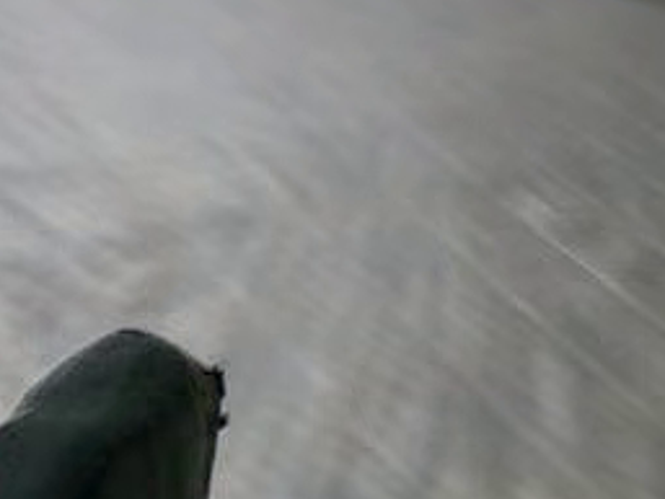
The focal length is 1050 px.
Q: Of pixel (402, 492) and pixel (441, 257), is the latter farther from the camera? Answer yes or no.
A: Yes
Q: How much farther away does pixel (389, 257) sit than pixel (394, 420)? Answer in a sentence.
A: Along the optical axis, pixel (389, 257) is offset behind pixel (394, 420) by 14.7cm.
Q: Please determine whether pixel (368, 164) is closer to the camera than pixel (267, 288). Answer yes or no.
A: No
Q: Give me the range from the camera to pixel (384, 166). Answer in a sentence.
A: Along the camera's viewing axis, pixel (384, 166) is 90.2cm out.
